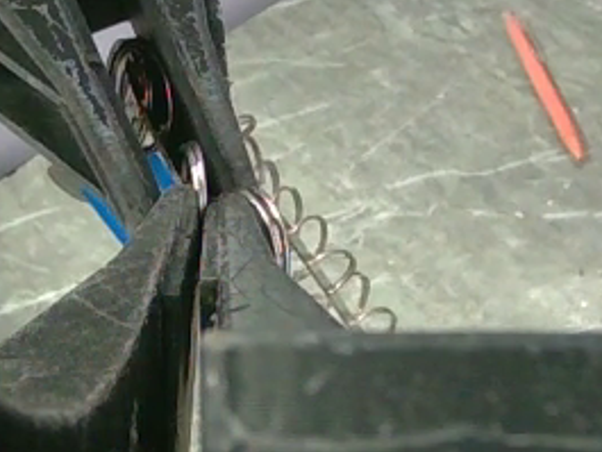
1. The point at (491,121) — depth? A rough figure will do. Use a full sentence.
In camera coordinates, the point at (491,121) has a depth of 62 centimeters.
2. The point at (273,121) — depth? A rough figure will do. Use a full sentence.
In camera coordinates, the point at (273,121) has a depth of 68 centimeters.
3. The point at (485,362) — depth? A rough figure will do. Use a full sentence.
In camera coordinates, the point at (485,362) has a depth of 4 centimeters.
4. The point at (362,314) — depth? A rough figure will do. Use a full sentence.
In camera coordinates, the point at (362,314) has a depth of 56 centimeters.
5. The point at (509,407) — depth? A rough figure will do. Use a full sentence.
In camera coordinates, the point at (509,407) has a depth of 3 centimeters.
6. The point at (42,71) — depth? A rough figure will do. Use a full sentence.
In camera coordinates, the point at (42,71) has a depth of 16 centimeters.
